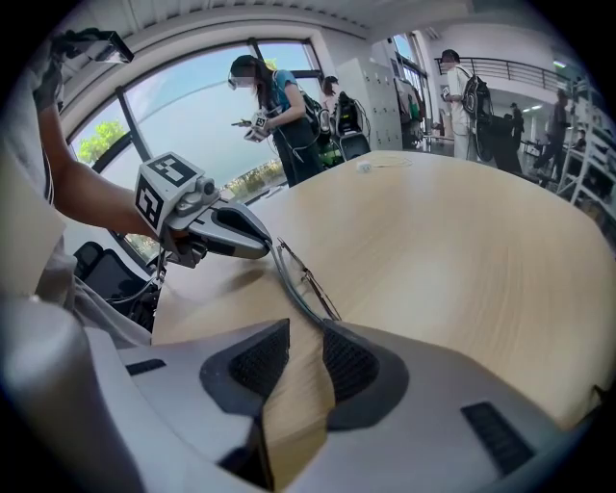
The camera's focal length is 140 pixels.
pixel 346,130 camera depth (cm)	130.2
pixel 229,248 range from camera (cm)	18.4
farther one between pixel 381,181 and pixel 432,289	pixel 381,181
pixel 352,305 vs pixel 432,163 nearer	pixel 352,305
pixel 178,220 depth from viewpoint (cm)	15.0
